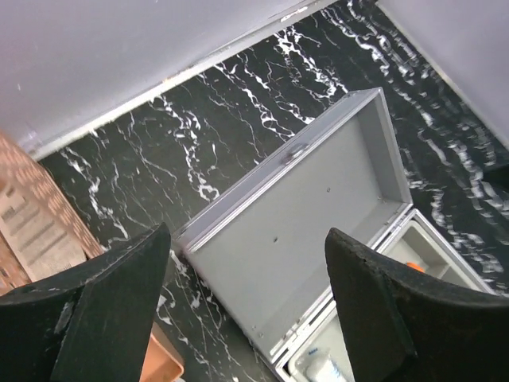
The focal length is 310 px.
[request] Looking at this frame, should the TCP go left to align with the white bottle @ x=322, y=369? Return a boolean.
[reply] false
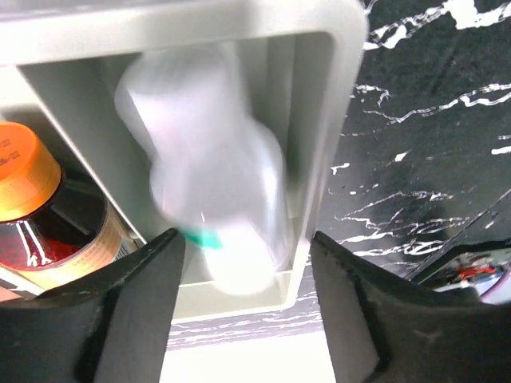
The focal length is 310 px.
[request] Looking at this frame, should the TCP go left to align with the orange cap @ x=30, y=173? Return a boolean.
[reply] true
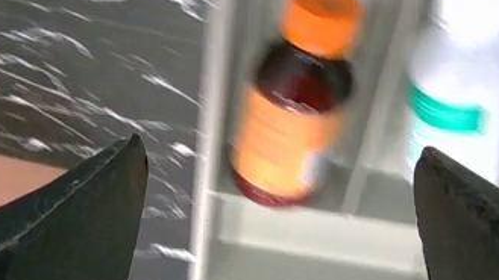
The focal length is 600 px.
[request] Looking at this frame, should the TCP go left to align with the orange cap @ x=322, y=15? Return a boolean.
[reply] false
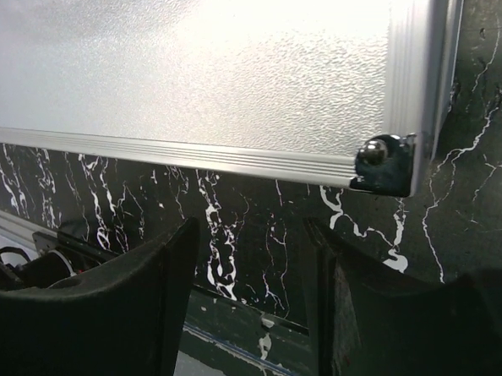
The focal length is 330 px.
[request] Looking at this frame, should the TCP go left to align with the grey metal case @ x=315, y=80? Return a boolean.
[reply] false
